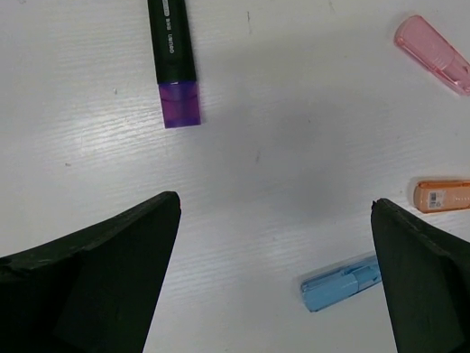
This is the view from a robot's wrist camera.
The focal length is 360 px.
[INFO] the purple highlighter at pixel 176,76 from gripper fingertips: 143 millimeters
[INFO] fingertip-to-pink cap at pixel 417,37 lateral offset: 106 millimeters to the right
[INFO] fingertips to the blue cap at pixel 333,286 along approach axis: 28 millimeters
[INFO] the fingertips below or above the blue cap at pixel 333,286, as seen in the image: above
